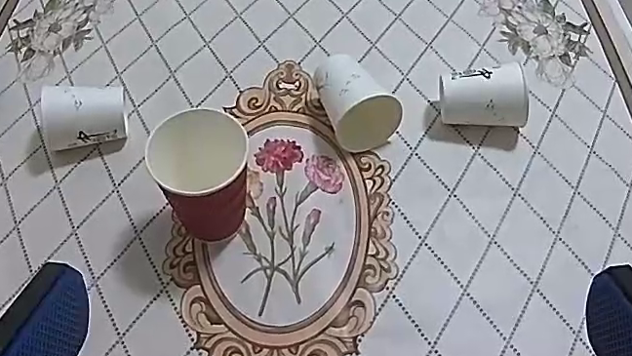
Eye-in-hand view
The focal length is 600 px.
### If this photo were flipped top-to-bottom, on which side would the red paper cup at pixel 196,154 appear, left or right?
left

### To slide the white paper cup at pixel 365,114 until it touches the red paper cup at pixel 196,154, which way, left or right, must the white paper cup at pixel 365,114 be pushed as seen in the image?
left

